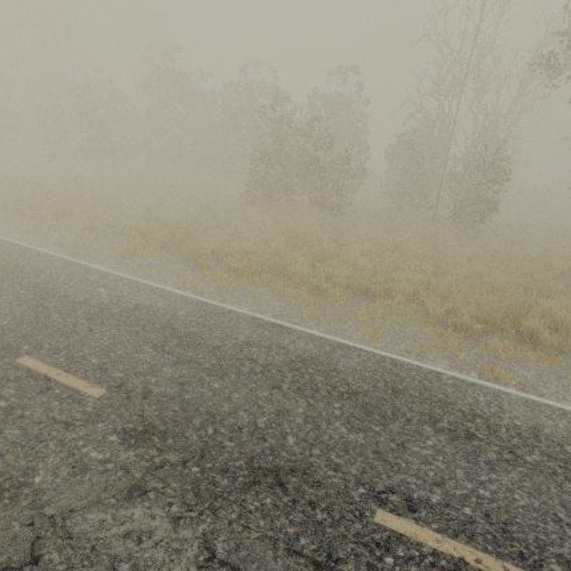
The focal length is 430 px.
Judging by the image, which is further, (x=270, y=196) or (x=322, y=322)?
(x=270, y=196)

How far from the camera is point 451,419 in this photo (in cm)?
572

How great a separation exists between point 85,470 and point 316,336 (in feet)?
14.9

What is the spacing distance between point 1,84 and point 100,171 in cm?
1124

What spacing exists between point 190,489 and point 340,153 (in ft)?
51.9

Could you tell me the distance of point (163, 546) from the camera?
350cm

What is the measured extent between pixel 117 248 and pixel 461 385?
8.80m

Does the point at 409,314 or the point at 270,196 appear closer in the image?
the point at 409,314

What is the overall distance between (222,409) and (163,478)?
126cm

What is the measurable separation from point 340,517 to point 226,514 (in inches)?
41.7

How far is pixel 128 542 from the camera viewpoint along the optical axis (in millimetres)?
3492

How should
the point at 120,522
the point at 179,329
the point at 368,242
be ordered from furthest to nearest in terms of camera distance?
the point at 368,242 → the point at 179,329 → the point at 120,522

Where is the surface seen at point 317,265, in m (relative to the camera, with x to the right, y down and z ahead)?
(0.88, -0.56, 11.96)

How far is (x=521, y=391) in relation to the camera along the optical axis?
6.83 metres

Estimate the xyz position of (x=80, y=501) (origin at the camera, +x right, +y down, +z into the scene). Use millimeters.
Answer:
(-1867, 1961, 3806)

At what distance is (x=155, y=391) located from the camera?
17.9 ft

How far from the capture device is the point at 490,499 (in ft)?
14.5

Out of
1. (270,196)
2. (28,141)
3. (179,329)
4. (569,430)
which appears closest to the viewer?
(569,430)

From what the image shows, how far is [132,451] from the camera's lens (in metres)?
4.43

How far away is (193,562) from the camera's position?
340 centimetres

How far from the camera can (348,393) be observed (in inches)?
236

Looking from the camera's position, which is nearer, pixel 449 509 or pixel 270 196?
pixel 449 509

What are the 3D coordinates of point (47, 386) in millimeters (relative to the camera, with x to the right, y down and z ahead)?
(-2993, 1269, 5275)
